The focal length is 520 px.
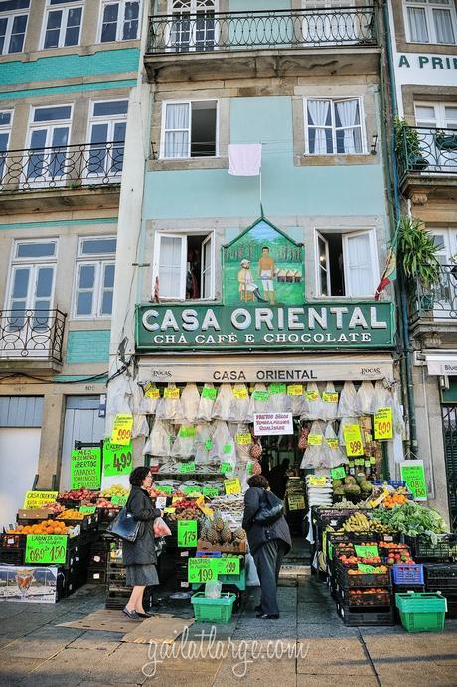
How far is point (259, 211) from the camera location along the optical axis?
11.7m

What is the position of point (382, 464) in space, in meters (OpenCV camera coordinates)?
(3.08, 2.41, 10.41)

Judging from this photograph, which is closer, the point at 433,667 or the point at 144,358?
the point at 433,667

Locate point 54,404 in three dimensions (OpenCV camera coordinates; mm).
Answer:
(-4029, 1412, 12047)

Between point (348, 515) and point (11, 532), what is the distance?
5.32m

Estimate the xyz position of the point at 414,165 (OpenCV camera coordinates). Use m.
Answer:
(4.16, -3.98, 11.65)

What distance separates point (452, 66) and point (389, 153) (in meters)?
3.00

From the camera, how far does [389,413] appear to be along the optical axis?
10227 millimetres

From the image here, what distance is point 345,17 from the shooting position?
1298 centimetres

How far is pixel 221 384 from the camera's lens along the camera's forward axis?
10789mm

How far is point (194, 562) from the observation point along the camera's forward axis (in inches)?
284

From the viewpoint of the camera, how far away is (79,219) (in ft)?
42.6

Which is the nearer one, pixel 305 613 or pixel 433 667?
pixel 433 667

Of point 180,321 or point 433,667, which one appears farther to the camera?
point 180,321

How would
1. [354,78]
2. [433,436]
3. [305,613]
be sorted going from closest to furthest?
[305,613] < [433,436] < [354,78]

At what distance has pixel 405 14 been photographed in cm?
1289

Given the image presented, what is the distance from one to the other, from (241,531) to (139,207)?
24.7 ft

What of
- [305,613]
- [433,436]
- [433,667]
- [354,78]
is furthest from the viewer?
[354,78]

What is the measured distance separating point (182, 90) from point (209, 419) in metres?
8.03

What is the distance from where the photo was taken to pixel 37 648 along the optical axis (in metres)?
5.58

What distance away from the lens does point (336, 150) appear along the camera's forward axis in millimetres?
12211

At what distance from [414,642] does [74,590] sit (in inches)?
202

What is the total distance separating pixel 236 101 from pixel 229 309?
5272mm
